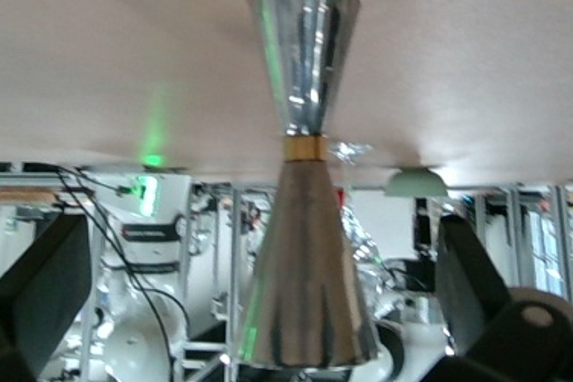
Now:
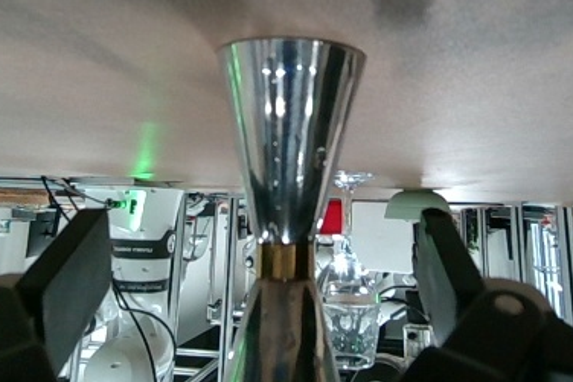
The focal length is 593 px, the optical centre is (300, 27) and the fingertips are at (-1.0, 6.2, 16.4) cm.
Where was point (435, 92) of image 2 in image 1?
[423, 44]
